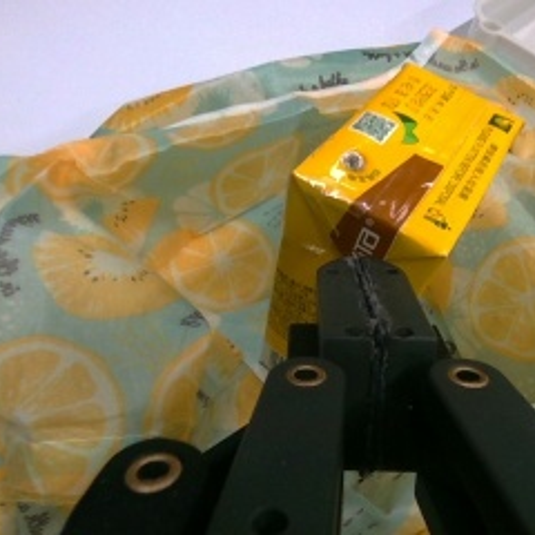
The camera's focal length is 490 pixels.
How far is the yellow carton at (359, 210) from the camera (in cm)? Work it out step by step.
Actual size ≈ 3.8 cm
Endpoints: (296, 173), (441, 260)
Size in pixels = √((441 − 296)² + (260 − 173)²) = 169 px
Distance from the camera = focal length × actual size ÷ size in pixels = 490 × 3.8 ÷ 169 = 11.0 cm
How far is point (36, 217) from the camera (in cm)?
14.8
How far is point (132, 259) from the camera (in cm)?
16.0
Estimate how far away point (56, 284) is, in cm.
13.6
